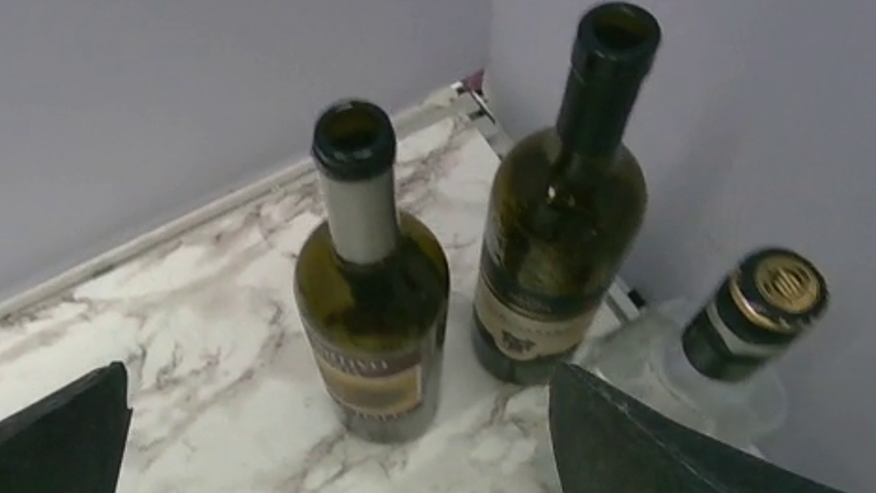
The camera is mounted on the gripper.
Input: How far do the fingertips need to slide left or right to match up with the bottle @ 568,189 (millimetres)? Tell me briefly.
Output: Close to 97 mm to the right.
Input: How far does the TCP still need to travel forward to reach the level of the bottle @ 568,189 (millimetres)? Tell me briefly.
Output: 160 mm or so.
